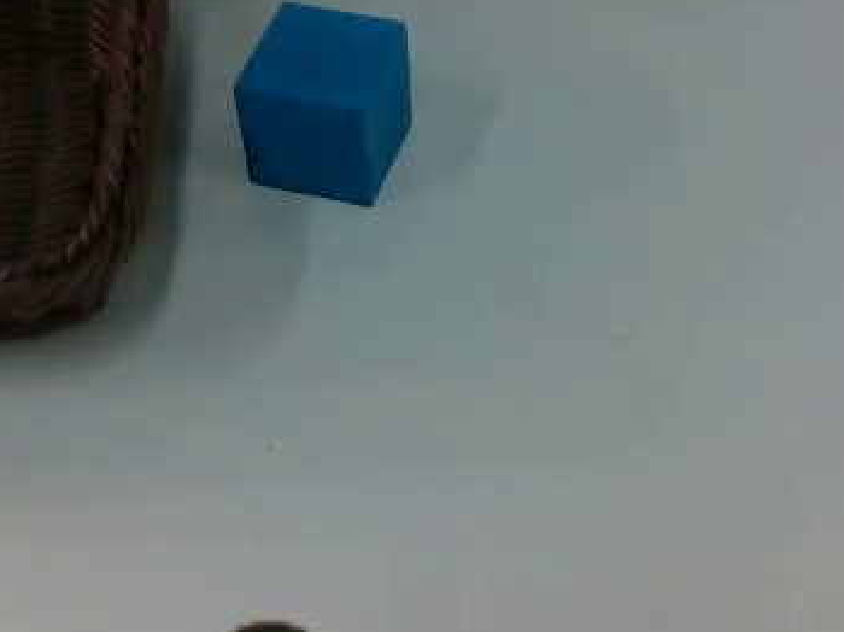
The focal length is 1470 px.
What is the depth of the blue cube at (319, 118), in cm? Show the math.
Real span ≈ 6.7 cm
Edge pixels: (307, 195), (338, 11)
Span in pixels = √((338 − 307)² + (195 − 11)²) = 187 px
Depth = focal length × real span / span in pixels = 1470 × 6.7 / 187 = 52.7 cm
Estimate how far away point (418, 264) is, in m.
0.521
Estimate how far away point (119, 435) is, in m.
0.481
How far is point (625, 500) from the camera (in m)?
0.452
